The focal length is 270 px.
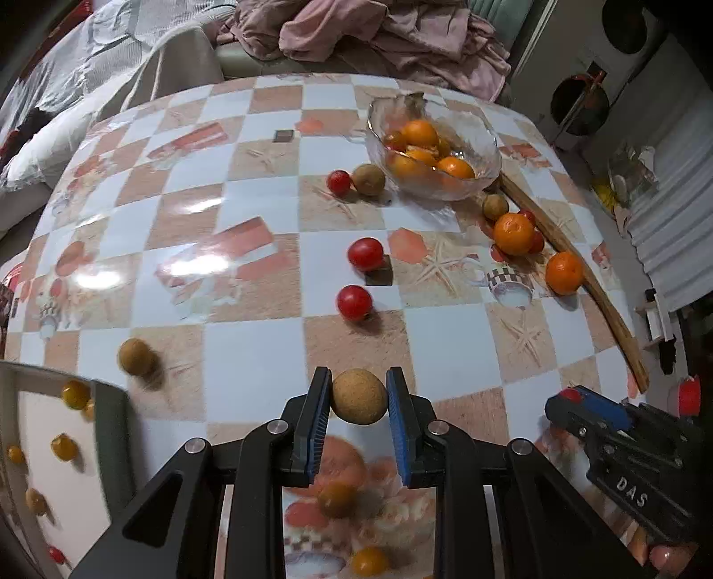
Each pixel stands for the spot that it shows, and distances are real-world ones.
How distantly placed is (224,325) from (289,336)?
44 mm

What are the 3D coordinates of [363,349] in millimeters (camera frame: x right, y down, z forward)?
(3, 28, 170)

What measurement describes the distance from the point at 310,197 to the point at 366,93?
0.693 ft

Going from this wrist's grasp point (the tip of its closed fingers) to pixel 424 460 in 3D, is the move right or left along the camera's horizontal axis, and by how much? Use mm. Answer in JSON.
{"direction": "right", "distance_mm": 18}

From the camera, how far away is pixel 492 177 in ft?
0.61

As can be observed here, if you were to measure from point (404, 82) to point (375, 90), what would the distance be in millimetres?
66

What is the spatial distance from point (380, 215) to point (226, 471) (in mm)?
198

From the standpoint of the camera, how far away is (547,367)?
183 millimetres

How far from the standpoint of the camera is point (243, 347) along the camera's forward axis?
159 millimetres

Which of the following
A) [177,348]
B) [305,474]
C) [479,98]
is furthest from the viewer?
[479,98]

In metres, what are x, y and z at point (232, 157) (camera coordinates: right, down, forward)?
(-0.122, -0.140, 0.216)

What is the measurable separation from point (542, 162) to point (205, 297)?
44.0 centimetres

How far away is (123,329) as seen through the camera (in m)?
0.15

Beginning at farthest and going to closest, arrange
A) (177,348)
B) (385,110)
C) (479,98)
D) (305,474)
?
(479,98) > (385,110) > (177,348) > (305,474)

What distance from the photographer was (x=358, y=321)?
6.92 inches

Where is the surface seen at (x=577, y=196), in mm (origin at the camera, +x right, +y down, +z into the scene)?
(317, -156, 282)

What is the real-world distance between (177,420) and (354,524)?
127mm

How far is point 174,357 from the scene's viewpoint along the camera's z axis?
0.15 metres

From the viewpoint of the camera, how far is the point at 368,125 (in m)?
0.19

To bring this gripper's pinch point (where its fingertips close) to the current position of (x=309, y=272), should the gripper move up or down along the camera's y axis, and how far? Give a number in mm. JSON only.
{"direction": "up", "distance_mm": 56}

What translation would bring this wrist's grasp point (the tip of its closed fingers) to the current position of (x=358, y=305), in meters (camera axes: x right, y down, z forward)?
(0.000, -0.034, 0.031)

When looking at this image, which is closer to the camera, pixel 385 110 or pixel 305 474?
pixel 305 474

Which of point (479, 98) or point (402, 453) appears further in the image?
point (479, 98)

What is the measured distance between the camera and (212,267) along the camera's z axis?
0.17 meters

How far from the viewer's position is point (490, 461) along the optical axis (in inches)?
2.46

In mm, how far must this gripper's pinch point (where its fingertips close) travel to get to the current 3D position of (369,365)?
37

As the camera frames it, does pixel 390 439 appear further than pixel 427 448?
Yes
